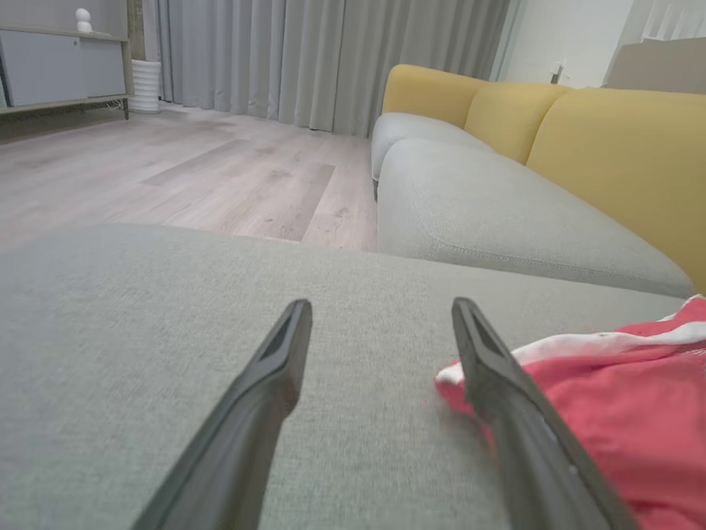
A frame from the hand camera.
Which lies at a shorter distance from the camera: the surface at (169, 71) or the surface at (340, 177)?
surface at (340, 177)
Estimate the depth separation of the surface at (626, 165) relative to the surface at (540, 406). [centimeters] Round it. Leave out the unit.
86
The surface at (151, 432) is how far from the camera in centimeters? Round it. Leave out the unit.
18
